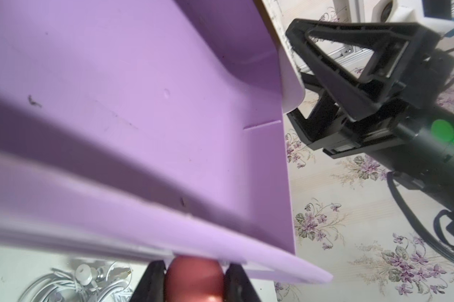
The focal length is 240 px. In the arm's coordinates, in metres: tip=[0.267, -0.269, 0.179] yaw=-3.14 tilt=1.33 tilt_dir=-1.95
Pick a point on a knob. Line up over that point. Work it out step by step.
Knob: at (192, 295)
Spot straight below the gripper: (196, 271)
Error right in the picture ≈ -0.007 m
Error up in the picture ≈ -0.008 m
Picture right, in the arm's axes = (cos(yaw), sin(yaw)) = (cos(-3.14), sin(-3.14)) = (-1.000, -0.002)
Picture up, in the arm's axes = (-sin(yaw), cos(yaw)) = (0.002, -1.000)
Move = error right * picture right + error up * picture up = -0.007 * (-1.000, -0.002) + (-0.008) * (0.002, -1.000) = (0.007, 0.008) m
Goal = tip + move = (0.267, -0.269) + (0.007, 0.008) = (0.274, -0.261) m
Distance to move = sqrt(0.007^2 + 0.008^2) = 0.011 m
Already lined up (within 0.02 m)? 0.011 < 0.02, so yes
